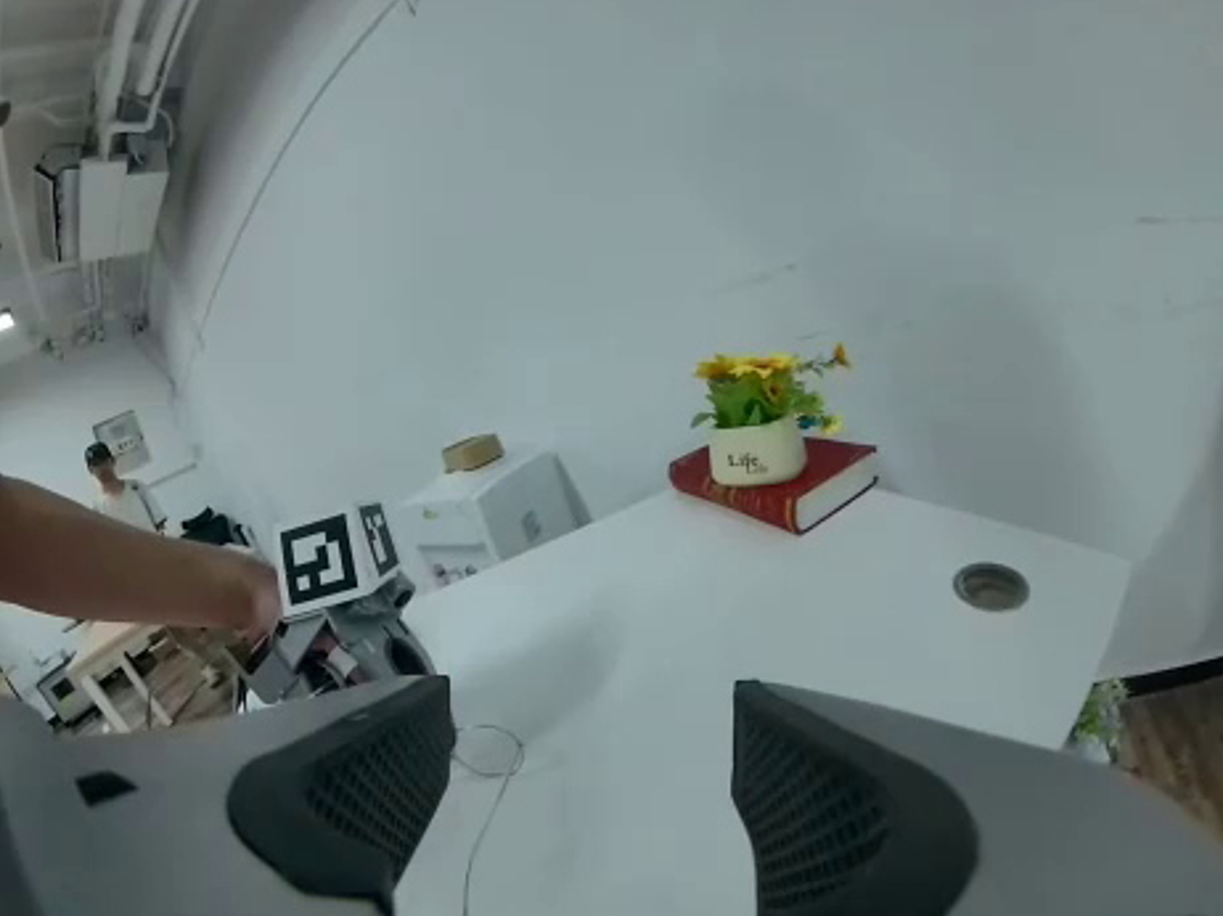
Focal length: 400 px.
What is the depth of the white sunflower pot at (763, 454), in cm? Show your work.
Physical span ≈ 12.5 cm
Edges: (709, 461), (806, 446)
Span in the image = √((806 − 709)² + (461 − 446)²) = 98 px
Depth = focal length × physical span / span in the image = 400 × 12.5 / 98 = 51.0 cm
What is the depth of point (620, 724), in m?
0.289
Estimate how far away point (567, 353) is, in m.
0.869
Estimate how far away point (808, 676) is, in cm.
26.8
